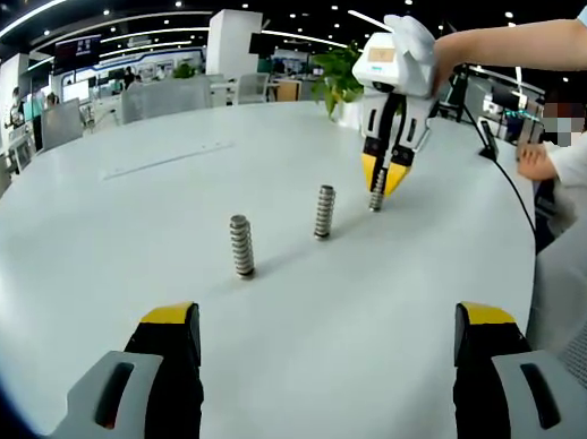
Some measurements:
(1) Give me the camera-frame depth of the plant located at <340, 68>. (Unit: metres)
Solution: 0.59
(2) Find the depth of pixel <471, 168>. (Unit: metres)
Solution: 0.49
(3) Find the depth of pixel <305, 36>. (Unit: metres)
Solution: 4.93
